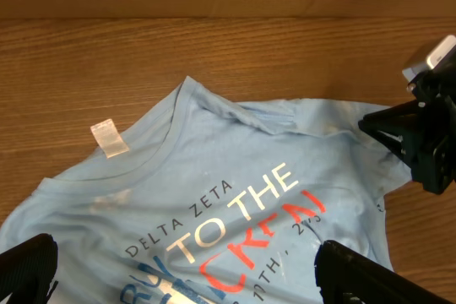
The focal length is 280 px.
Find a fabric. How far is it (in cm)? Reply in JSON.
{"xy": [190, 220], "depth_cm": 31.9}
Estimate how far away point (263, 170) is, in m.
0.35
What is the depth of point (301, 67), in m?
0.39
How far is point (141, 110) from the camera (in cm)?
33.9
